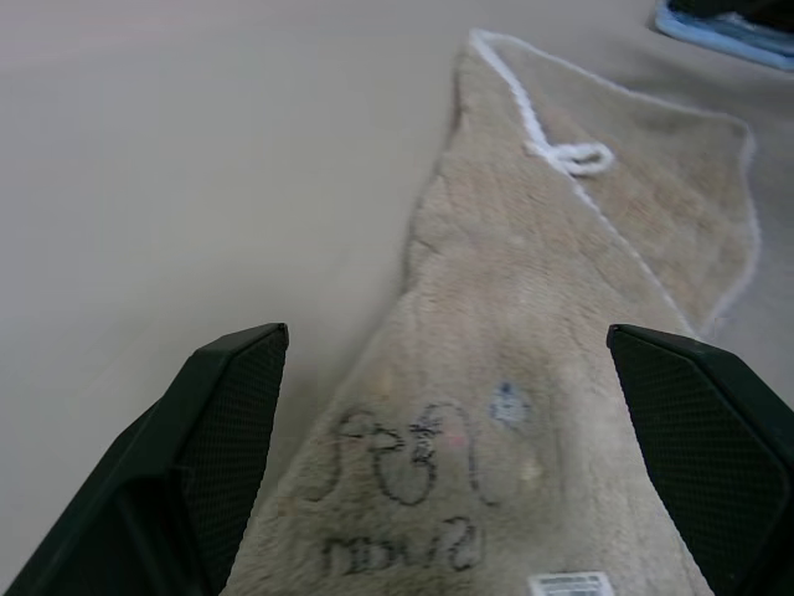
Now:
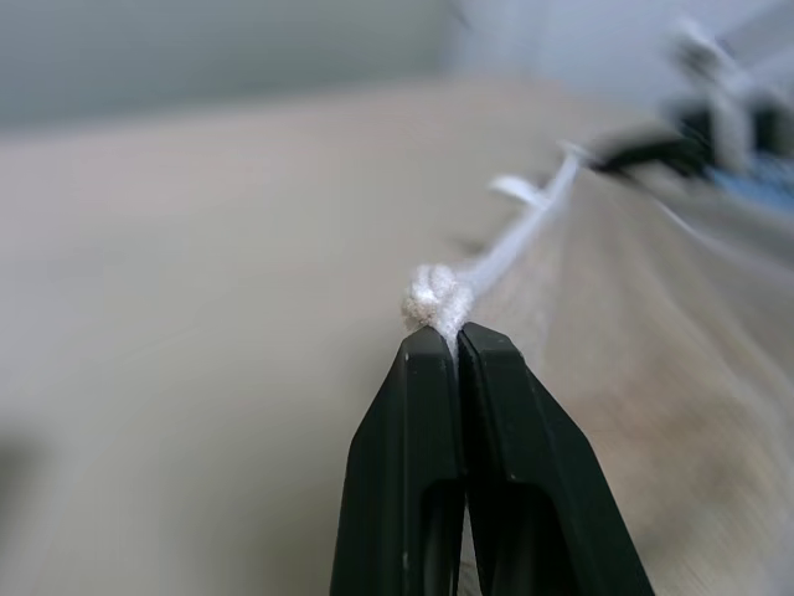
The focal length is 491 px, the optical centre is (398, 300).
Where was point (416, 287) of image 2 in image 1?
moved
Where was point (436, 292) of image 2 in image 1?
moved
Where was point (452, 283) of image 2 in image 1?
moved
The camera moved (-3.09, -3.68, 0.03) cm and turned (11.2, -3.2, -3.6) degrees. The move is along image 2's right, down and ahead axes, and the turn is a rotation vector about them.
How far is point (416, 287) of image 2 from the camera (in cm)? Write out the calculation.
Match in image 1: it moved, so can't triangulate
Estimated depth ≈ 10.0 cm
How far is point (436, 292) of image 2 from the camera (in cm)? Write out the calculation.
Match in image 1: it moved, so can't triangulate
Estimated depth ≈ 9.6 cm
